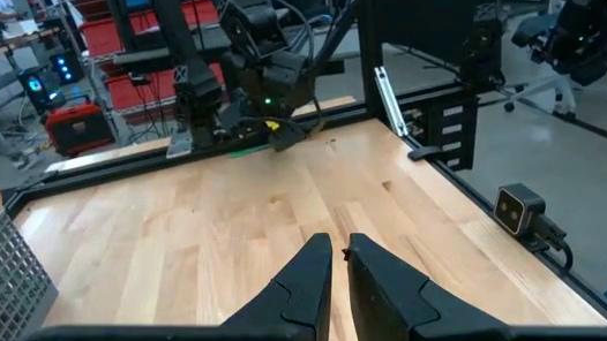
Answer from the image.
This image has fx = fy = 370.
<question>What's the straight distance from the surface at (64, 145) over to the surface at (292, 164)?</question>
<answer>134.7 in.</answer>
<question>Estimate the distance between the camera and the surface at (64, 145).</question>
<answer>132.8 in.</answer>
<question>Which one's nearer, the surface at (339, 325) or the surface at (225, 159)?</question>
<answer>The surface at (339, 325).</answer>
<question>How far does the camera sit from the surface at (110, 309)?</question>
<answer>17.5 in.</answer>
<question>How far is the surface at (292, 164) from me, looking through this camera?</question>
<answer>27.8 in.</answer>
